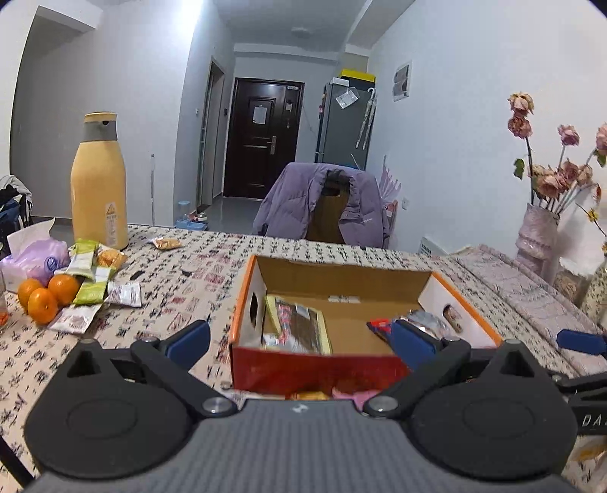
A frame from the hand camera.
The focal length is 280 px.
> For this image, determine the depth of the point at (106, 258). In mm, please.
Around 455 mm.
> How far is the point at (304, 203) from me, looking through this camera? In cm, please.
I'd say 125.8 cm.
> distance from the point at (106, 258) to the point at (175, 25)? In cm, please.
Straight line: 283.5 cm.
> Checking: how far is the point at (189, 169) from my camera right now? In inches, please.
115.6 in from the camera.
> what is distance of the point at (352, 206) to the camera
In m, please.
Roughly 1.254 m.
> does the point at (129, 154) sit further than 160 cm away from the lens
yep
